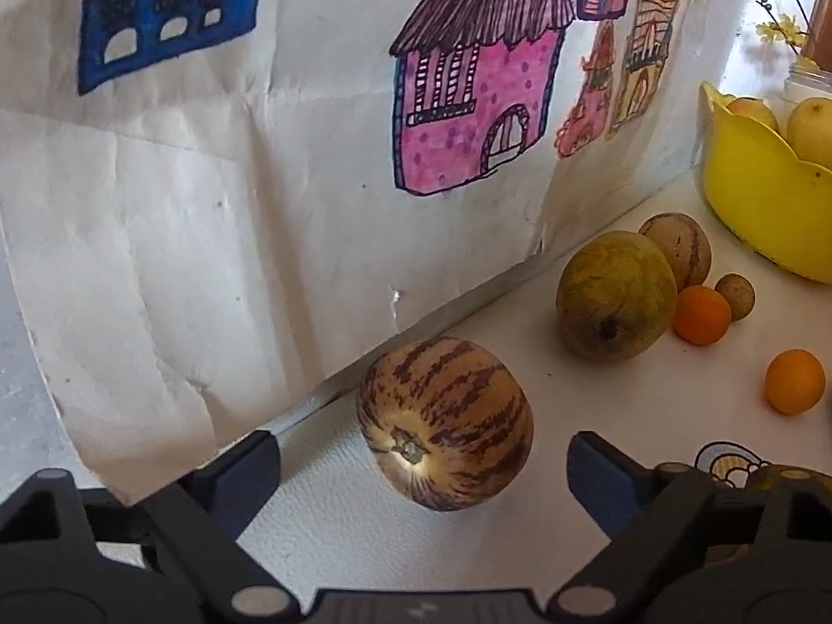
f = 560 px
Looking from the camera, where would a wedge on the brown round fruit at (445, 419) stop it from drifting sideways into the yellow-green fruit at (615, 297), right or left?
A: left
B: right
B
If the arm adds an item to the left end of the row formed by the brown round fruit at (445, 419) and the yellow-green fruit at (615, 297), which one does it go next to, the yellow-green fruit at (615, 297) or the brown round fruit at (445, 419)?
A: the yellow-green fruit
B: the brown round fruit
B
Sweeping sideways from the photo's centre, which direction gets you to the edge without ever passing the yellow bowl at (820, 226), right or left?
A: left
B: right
A
